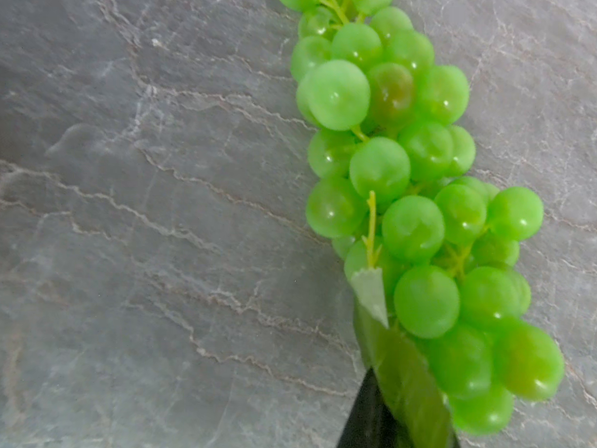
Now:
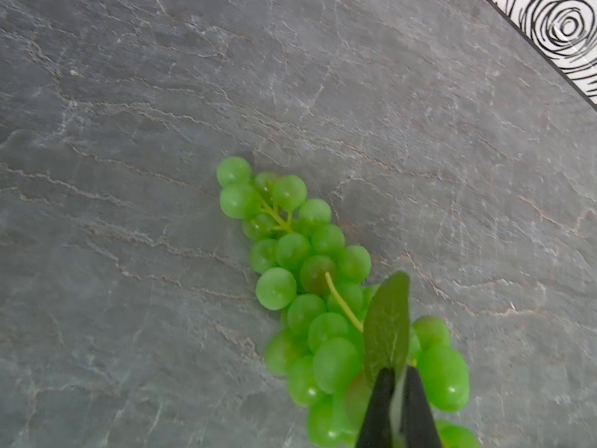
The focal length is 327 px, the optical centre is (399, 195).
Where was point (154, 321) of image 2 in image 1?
[233, 425]
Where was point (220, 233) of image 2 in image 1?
[326, 297]
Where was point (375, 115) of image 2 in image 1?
[530, 135]
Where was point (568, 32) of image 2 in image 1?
out of view
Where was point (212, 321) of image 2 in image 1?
[307, 429]
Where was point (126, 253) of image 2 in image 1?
[205, 321]
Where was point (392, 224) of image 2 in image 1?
[540, 297]
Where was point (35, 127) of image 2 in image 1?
[100, 122]
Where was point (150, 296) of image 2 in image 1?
[230, 387]
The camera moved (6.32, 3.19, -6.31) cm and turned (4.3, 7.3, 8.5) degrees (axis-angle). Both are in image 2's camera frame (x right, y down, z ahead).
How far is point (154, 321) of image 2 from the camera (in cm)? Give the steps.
Match in image 1: (233, 425)
Lens distortion: small, but non-square pixels can throw off triangulation
Depth ≈ 16.1 cm
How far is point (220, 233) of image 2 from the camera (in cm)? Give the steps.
Match in image 1: (326, 297)
Lens distortion: small, but non-square pixels can throw off triangulation
Depth ≈ 18.4 cm
